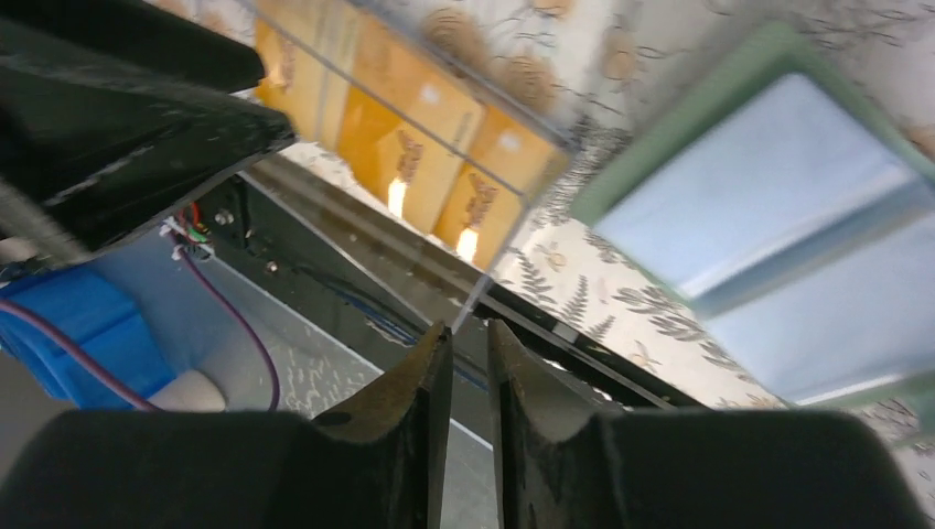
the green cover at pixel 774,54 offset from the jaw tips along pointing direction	72 mm
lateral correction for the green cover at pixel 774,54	right
